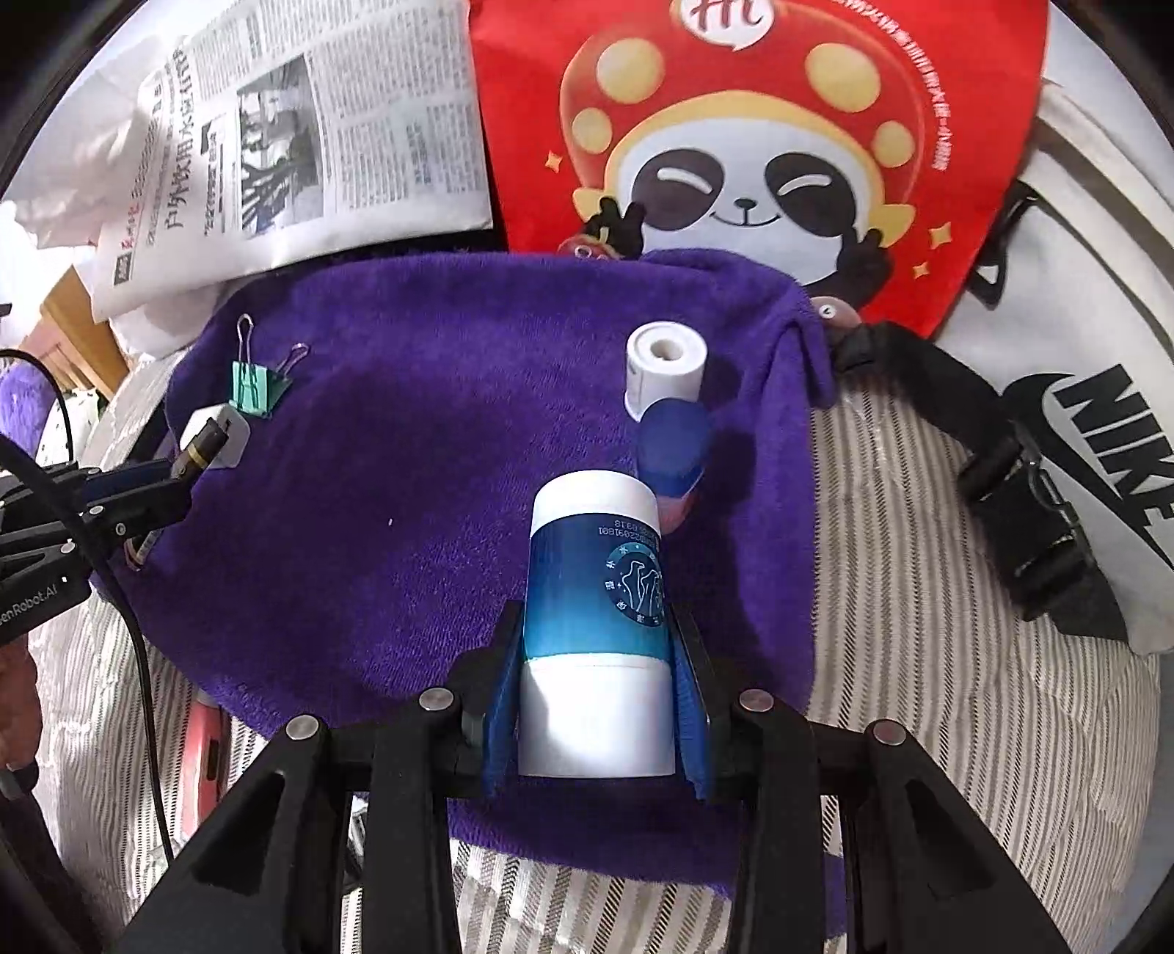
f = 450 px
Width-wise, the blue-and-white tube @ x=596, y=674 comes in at 1.3 inches.
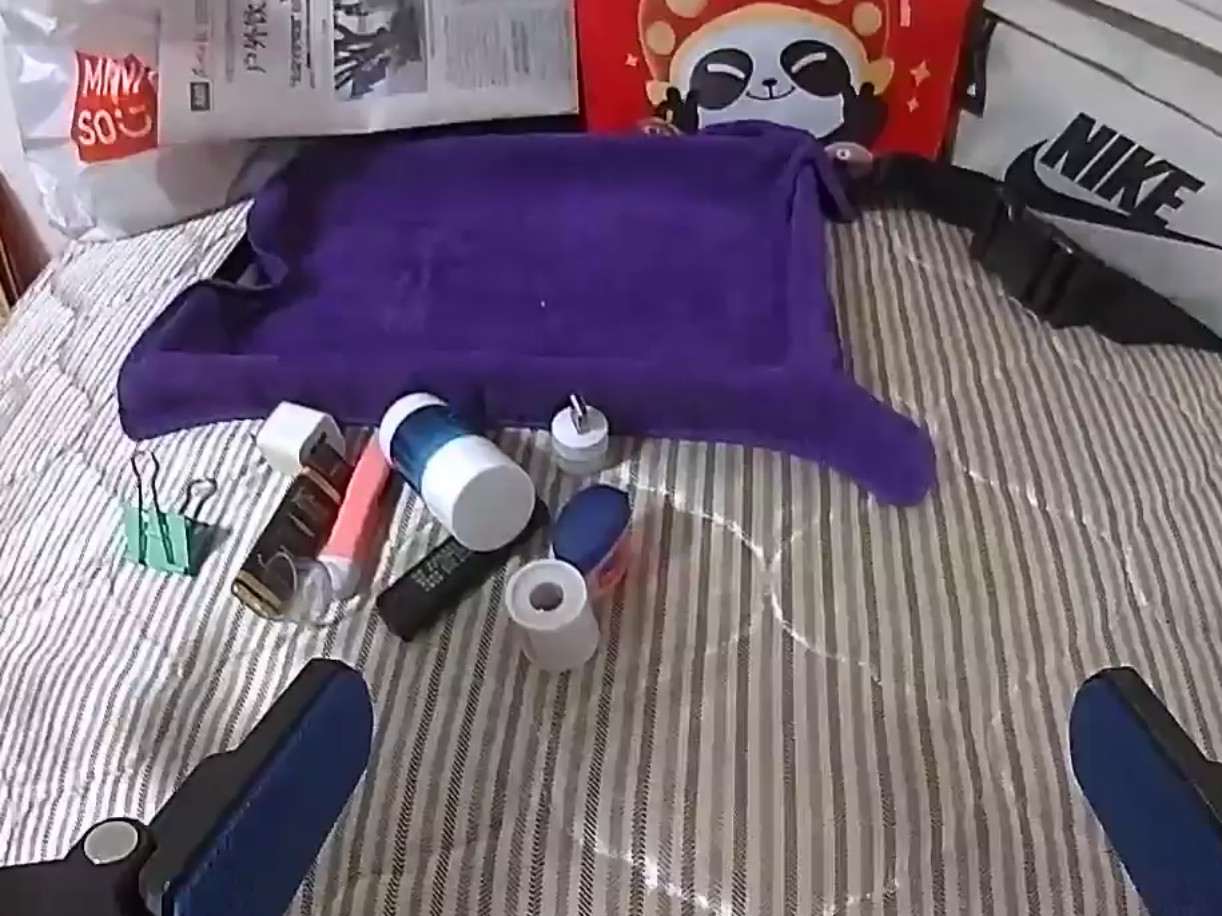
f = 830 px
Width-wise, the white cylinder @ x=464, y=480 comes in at 1.3 inches.
